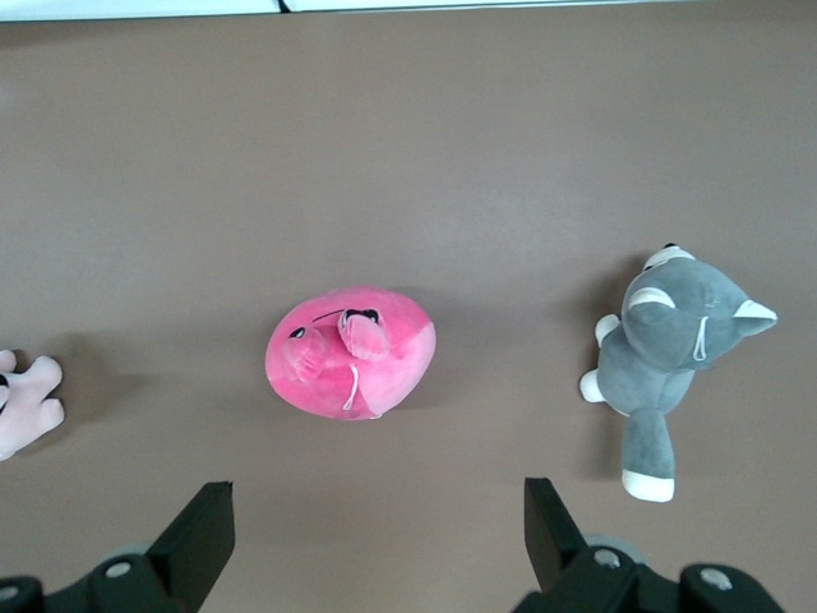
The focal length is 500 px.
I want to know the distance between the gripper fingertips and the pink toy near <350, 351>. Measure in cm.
That's about 30.3 centimetres.

